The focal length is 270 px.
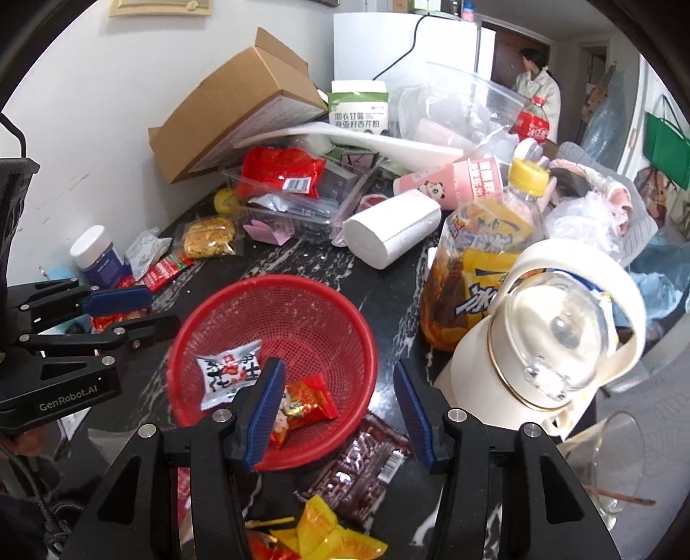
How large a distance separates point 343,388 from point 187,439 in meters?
0.168

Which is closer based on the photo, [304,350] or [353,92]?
[304,350]

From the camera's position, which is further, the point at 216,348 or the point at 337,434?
the point at 216,348

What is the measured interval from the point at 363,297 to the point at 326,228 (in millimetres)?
114

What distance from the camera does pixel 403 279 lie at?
335 mm

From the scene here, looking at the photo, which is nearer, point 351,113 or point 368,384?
point 368,384

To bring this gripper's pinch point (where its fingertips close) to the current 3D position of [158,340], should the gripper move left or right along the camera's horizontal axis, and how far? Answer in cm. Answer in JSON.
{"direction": "left", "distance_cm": 11.3}

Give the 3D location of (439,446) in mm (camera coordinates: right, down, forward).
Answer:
(29, 45, 65)

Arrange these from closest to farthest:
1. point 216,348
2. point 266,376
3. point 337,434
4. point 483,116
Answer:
point 266,376 < point 337,434 < point 216,348 < point 483,116

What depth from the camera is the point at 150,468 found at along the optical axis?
46 millimetres

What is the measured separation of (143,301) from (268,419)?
151 mm

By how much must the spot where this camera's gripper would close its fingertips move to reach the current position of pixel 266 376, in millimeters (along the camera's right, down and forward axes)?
(-30, -4, -31)

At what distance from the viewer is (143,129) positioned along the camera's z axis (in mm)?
302

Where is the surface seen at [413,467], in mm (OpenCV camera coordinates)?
(65, 152, 191)

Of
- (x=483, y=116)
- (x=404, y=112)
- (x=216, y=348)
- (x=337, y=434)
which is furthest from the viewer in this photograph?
(x=404, y=112)

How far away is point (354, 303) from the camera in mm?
310

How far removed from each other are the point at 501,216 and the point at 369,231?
174mm

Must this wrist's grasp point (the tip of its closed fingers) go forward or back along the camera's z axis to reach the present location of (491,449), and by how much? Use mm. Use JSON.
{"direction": "back", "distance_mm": 67}

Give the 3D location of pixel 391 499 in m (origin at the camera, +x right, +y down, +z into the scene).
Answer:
(0.044, 0.174, 0.172)

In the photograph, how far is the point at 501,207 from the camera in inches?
6.29

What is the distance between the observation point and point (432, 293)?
239 mm

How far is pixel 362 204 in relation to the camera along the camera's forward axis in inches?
16.43

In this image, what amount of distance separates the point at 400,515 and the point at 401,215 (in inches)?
13.17

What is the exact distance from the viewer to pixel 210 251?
1.167ft

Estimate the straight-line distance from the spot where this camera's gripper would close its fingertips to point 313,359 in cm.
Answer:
13.7

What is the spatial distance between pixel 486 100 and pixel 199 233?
512mm

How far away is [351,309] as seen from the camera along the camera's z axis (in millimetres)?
231
